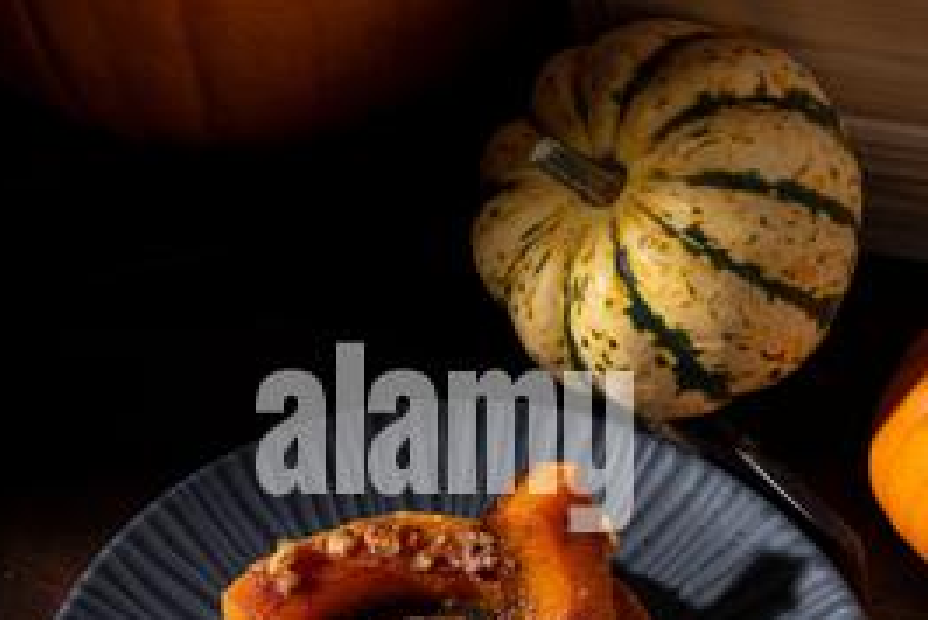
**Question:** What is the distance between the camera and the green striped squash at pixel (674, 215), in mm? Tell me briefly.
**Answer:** About 1106 mm.

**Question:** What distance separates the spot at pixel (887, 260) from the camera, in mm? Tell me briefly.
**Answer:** Its depth is about 1213 mm.

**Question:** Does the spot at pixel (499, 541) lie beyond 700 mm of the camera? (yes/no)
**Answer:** Yes.

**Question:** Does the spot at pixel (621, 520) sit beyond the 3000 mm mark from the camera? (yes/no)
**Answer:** No.

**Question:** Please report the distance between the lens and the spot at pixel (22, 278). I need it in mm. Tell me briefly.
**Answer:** Roughly 1237 mm from the viewpoint.

